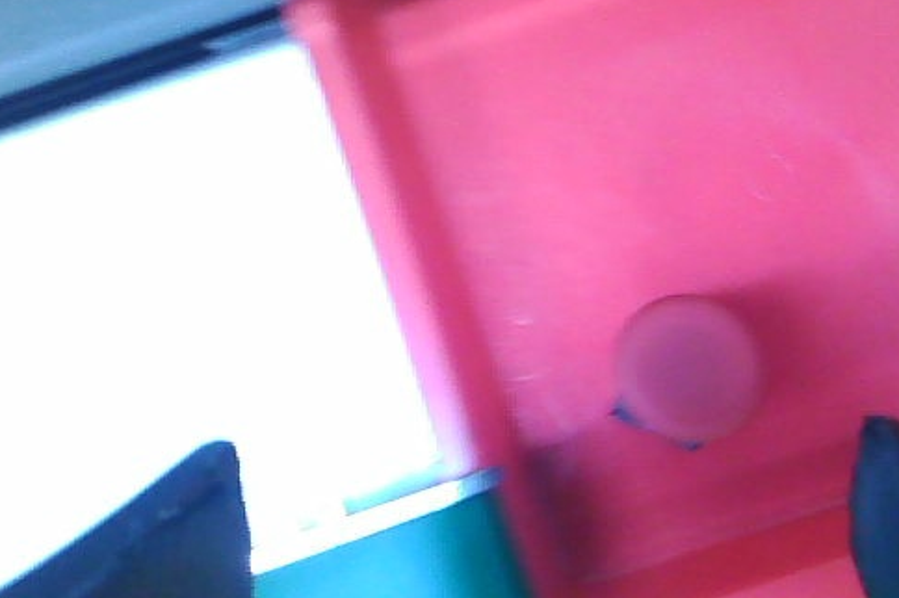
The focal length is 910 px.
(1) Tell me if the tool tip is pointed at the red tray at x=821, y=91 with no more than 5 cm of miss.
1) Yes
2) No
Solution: 2
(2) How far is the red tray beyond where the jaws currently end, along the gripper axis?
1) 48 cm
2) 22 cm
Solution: 2
